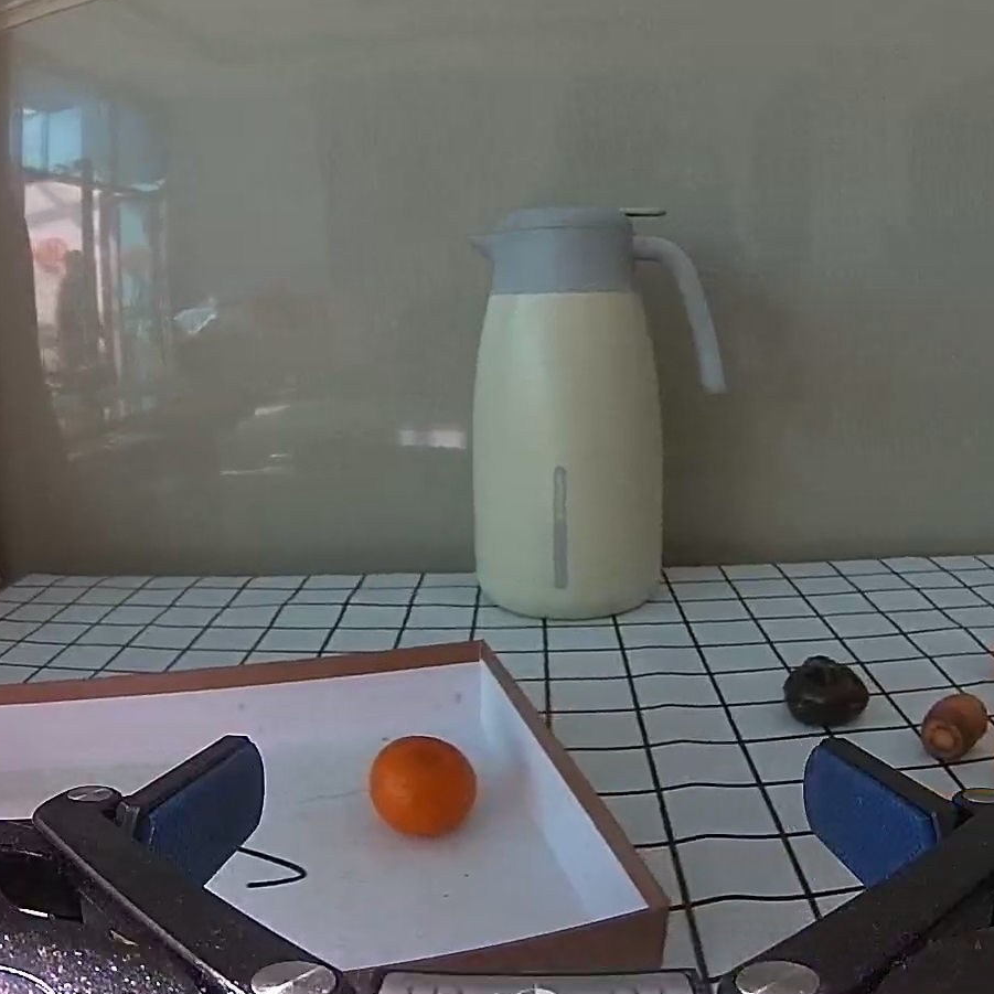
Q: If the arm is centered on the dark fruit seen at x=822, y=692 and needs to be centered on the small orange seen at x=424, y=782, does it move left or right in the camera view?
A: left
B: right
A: A
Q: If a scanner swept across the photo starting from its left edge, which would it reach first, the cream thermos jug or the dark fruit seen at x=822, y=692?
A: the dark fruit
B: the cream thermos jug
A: B
